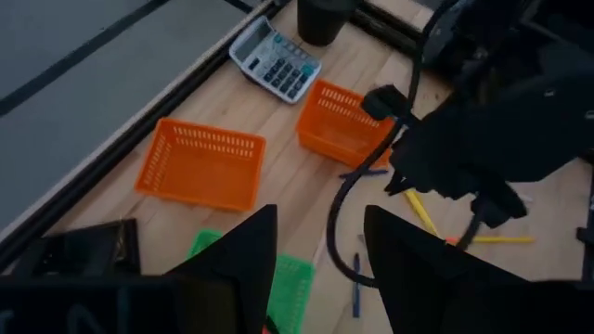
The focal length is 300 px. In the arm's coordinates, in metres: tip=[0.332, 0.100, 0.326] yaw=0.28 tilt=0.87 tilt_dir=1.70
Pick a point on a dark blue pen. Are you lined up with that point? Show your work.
Dark blue pen: at (355, 260)
Going straight down, the gripper lands at: (263, 304)
Gap right in the image ≈ 0.133 m
Gap up in the image ≈ 0.062 m
Image right, in the arm's axes = (cos(yaw), sin(yaw)) = (cos(0.28), sin(0.28)) = (0.961, 0.276)
Image up, in the arm's axes = (-sin(yaw), cos(yaw)) = (-0.276, 0.961)
Move = gap right × image right + gap up × image up = 0.133 × (0.961, 0.276) + 0.062 × (-0.276, 0.961) = (0.111, 0.096) m
Target = tip + move = (0.332, 0.100) + (0.111, 0.096) = (0.443, 0.196) m
Length of the move = √(0.111² + 0.096²) = 0.147 m
Lined up (within 0.02 m)? 0.147 ≥ 0.02, so no
